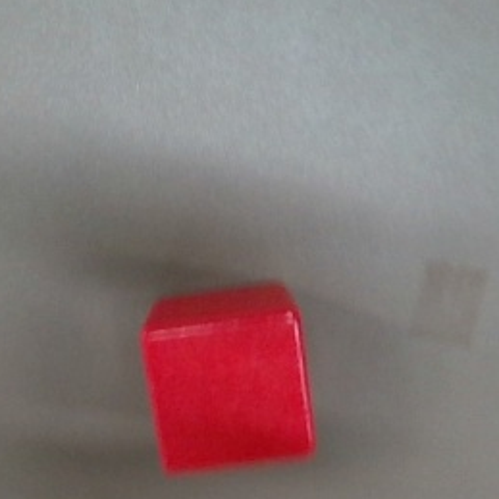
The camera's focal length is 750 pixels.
(1) How wide do my fingers need to spread to hold the red block in meters?
Solution: 0.05 metres
